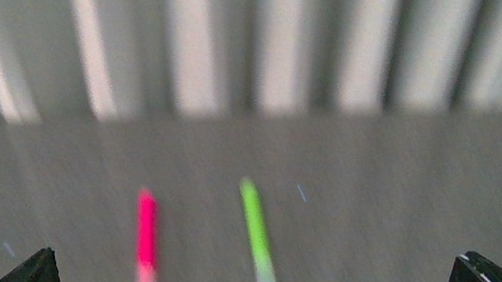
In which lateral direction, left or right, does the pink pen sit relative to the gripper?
I'm going with left.

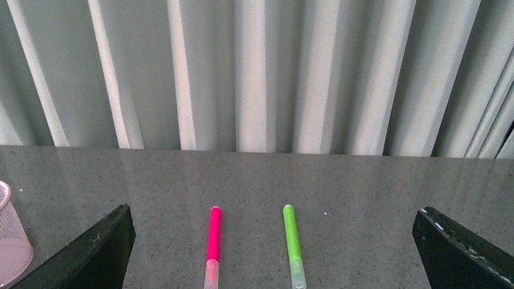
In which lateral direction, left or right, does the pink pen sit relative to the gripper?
I'm going with left.

